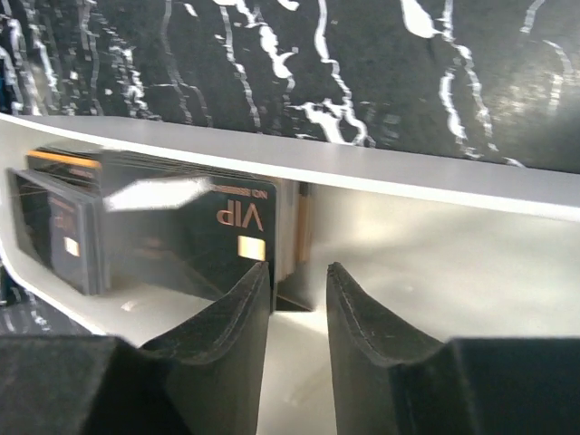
How far away does the spot at (453, 210) sit from the point where this was shot? In mm, please.
About 158mm
How far is it from the spot at (317, 278) over to the spot at (348, 266)? In mm, please.
About 20mm
The spot at (231, 385) to the spot at (152, 34), how far? In mm, please.
About 244mm
I want to know how far the spot at (152, 34) is from the camera. In mm, please.
About 250mm
Would you say the spot at (146, 318) is behind the spot at (231, 385), depth-wise, from the camera's view? Yes or no?
Yes
I want to know how far the spot at (348, 266) is from the camera. In mm, please.
About 193mm
i need the depth for the spot at (40, 78)
In mm, please.
About 346mm
